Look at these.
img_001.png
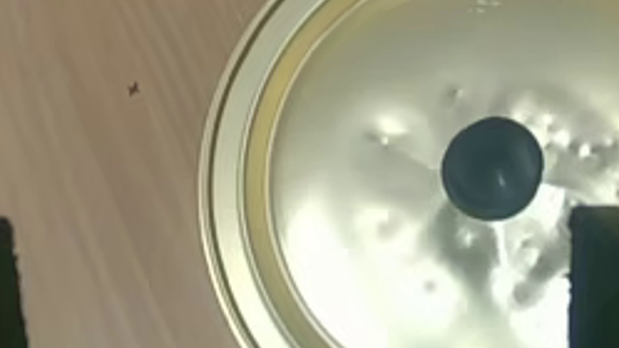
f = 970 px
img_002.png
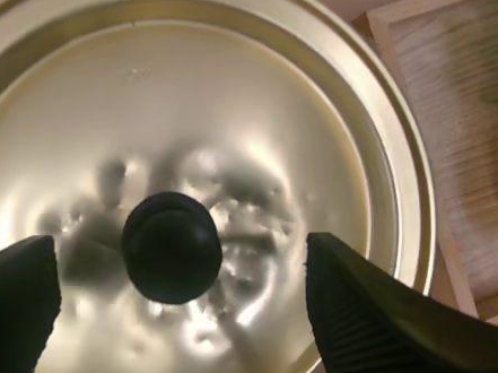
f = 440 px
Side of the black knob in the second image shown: left.
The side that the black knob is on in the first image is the right.
